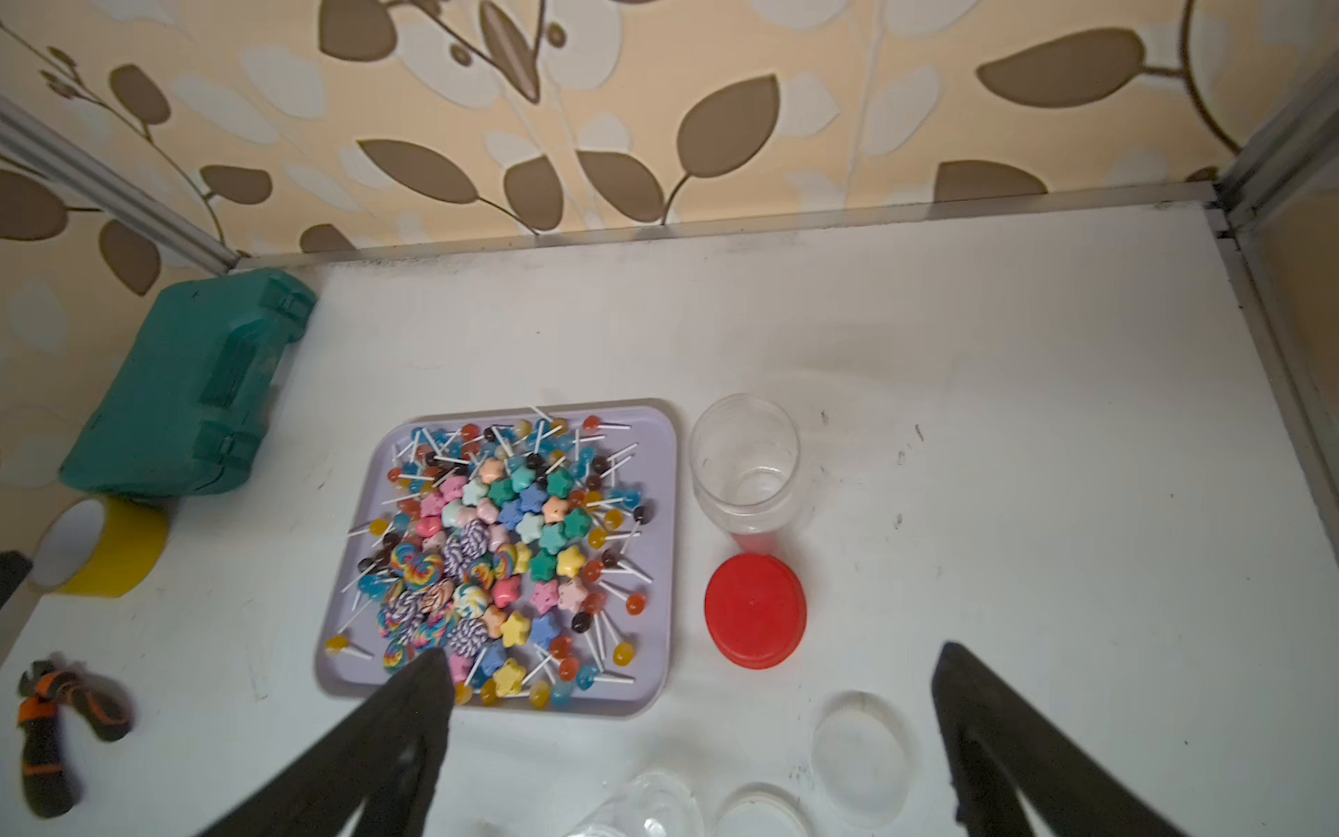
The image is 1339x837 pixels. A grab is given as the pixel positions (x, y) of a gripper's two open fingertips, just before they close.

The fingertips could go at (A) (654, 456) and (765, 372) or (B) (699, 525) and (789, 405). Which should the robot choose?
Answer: B

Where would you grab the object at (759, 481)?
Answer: [[676, 490], [817, 445]]

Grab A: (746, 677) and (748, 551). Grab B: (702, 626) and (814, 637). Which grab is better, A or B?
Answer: B

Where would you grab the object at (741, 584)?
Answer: [[700, 602], [815, 607]]

